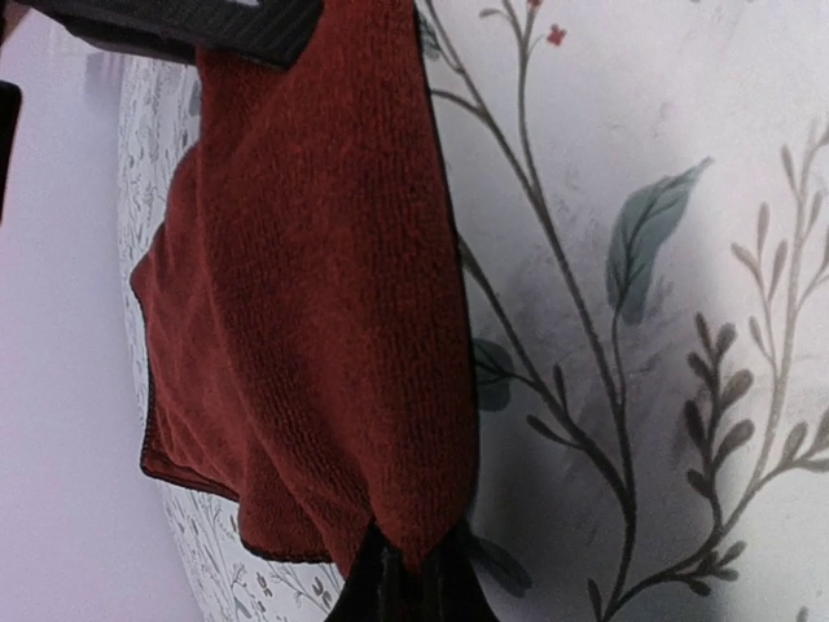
Which horizontal and vertical shift centers the end effector on the towel located at (298, 284)? No need to be exact.
left: 1 inch / up: 2 inches

How far does the towel located at (298, 284) lie from the point of view of this shot? No need to be exact.
3 inches

